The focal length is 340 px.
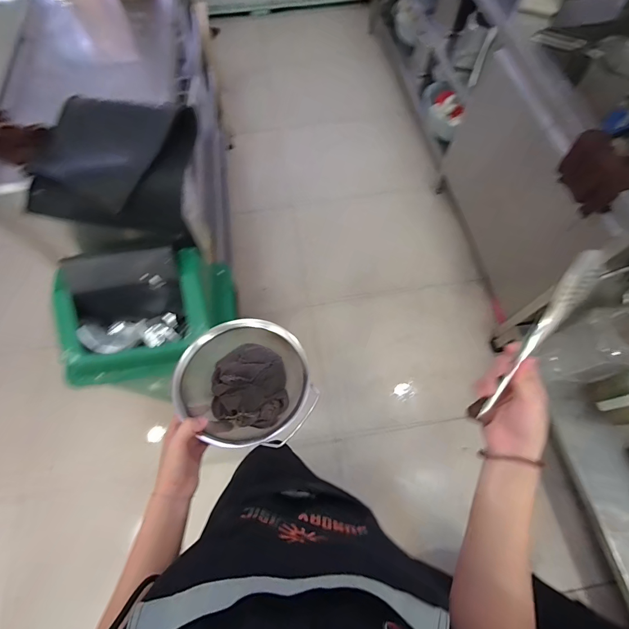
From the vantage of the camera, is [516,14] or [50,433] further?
[50,433]

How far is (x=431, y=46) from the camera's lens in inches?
68.20

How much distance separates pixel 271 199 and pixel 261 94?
64.3 centimetres

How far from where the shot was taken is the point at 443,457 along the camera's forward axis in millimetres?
1259

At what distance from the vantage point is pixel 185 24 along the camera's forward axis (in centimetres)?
120.3

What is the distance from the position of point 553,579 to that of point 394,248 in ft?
5.048

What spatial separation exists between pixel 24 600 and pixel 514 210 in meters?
2.407

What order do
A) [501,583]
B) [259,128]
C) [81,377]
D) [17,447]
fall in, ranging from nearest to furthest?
[501,583] → [81,377] → [17,447] → [259,128]

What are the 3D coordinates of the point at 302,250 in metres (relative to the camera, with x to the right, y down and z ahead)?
(-0.063, -0.331, 1.761)

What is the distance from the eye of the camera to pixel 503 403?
40.6 centimetres

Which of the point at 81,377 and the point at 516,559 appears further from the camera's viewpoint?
the point at 81,377

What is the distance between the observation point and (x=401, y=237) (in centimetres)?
183.8

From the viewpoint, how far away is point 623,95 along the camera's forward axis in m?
1.152

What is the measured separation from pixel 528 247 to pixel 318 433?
1.186 meters

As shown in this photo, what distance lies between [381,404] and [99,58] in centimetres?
158.4

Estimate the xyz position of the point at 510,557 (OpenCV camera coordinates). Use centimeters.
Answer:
(20.6, 25.5, 35.7)

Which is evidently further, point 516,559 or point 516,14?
point 516,14

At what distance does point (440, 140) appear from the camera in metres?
1.641

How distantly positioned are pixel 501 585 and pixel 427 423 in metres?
1.017

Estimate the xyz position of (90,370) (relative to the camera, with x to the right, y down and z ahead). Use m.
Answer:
(-0.574, 0.144, 0.873)

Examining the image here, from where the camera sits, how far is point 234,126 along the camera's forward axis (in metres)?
1.916

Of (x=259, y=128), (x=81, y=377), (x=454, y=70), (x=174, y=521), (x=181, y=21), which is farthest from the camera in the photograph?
(x=259, y=128)

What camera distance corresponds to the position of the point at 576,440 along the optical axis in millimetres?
1219
